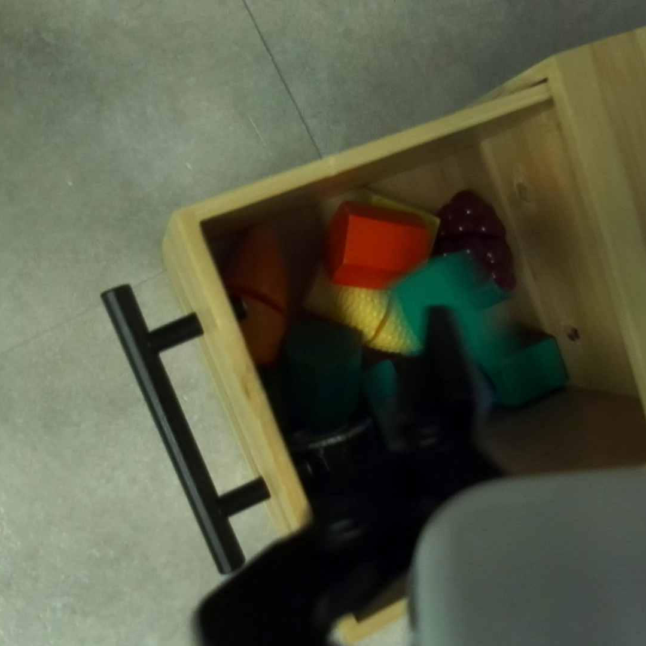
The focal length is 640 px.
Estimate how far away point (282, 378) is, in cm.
33.6
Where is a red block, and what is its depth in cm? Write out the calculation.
Pixel: (379, 236)
Edges: (327, 239), (428, 257)
Size in the image = √((428 - 327)² + (257 - 239)²) = 103 px
Real size ≈ 4.8 cm
Distance = focal length × real size / size in the image = 640 × 4.8 / 103 = 29.8 cm
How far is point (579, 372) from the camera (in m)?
0.336
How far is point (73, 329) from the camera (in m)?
0.326
